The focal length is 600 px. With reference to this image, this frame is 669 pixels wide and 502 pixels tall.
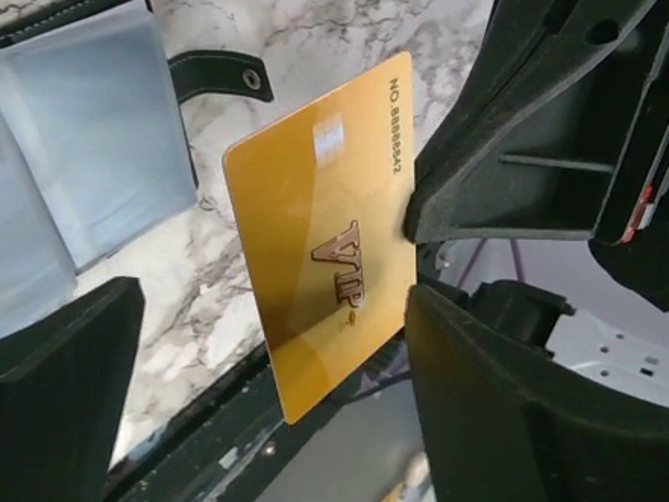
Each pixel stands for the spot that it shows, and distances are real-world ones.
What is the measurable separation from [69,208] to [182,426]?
18.5cm

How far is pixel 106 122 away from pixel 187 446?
226mm

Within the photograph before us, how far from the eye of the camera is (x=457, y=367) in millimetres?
108

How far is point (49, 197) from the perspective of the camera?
0.708 feet

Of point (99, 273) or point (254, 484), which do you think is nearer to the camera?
point (99, 273)

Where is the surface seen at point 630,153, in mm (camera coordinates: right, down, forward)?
(94, -31, 194)

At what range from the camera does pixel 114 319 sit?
0.426 ft

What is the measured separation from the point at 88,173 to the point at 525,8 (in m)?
0.165

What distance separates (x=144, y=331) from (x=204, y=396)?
8.7cm

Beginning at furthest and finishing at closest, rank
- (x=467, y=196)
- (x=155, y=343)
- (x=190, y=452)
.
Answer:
(x=190, y=452), (x=155, y=343), (x=467, y=196)

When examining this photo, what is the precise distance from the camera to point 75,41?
0.194 meters

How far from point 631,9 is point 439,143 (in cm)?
6.6

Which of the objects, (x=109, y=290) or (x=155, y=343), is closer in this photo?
(x=109, y=290)

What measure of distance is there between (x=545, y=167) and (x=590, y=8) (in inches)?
1.88

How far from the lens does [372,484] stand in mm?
717

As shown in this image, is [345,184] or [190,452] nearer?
[345,184]

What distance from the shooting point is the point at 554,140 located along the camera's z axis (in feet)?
0.615

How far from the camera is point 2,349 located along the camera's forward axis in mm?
93

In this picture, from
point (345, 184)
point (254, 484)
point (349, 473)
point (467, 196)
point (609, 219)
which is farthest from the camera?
point (349, 473)

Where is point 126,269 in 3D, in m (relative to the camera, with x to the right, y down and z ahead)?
(-0.097, 0.008, 0.272)

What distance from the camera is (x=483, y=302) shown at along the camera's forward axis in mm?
497

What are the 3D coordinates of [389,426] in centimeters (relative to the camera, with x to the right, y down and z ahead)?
(6.0, 19.8, 68.4)

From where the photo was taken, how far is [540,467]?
73 millimetres
